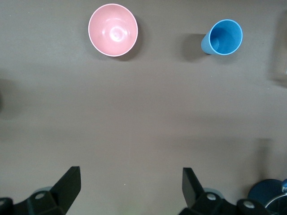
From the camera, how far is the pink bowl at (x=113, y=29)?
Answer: Roughly 0.506 metres.
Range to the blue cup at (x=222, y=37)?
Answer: It's about 0.495 metres away.
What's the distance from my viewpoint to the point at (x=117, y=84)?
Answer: The depth is 0.548 metres.
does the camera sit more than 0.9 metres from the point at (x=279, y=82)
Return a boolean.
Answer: false
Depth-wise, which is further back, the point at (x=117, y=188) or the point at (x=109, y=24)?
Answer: The point at (x=117, y=188), I'd say.
